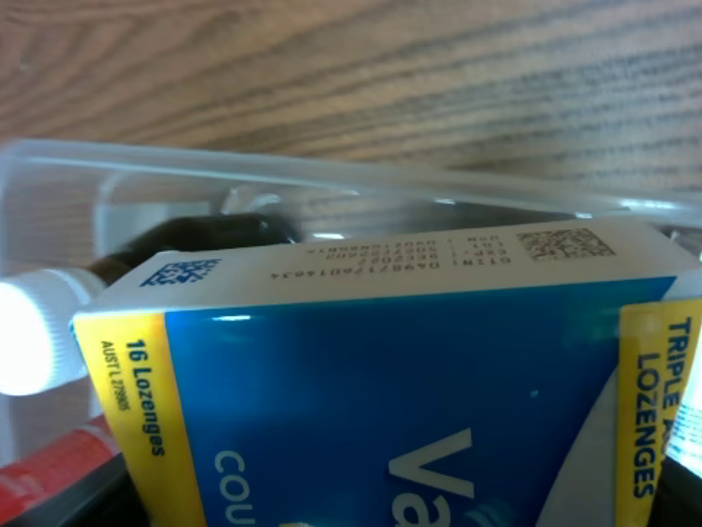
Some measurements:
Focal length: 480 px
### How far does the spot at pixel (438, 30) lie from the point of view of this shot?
~18.8cm

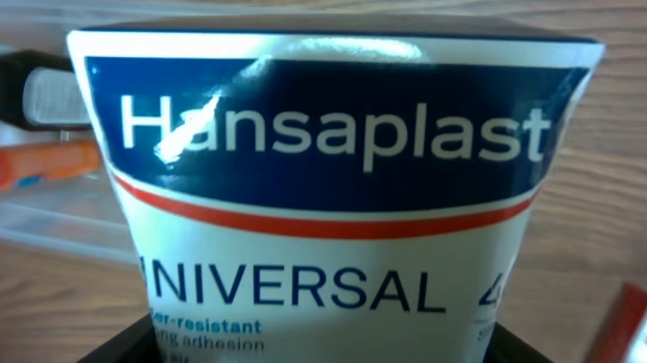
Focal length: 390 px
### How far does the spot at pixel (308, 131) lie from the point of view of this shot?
~5.1cm

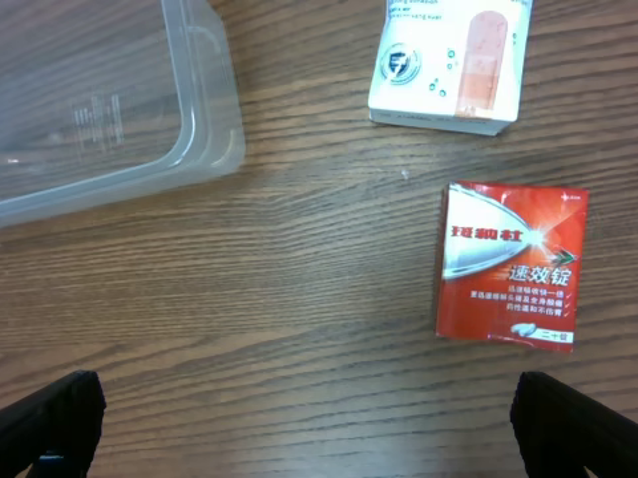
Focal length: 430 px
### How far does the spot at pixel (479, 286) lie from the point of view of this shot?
~23.8cm

